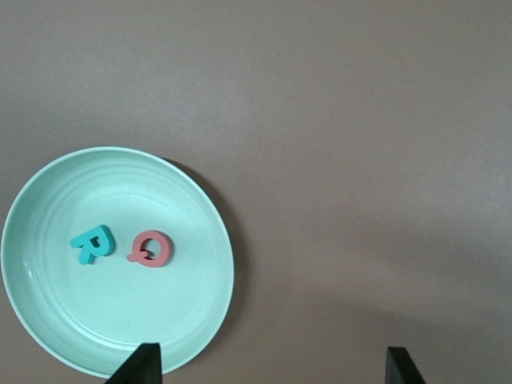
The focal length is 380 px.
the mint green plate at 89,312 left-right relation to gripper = left
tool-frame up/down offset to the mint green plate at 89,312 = down by 3.7 cm
